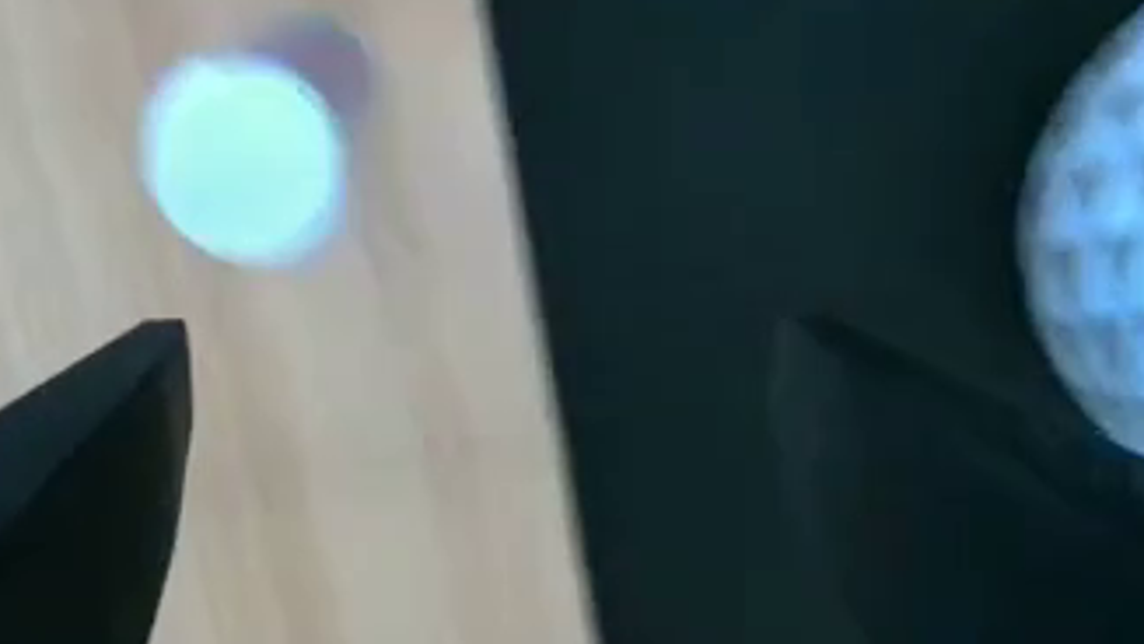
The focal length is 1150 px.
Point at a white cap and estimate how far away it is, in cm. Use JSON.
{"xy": [243, 124], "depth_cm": 15.4}
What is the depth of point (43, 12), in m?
0.21
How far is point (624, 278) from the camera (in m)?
0.28
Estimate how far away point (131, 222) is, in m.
0.23
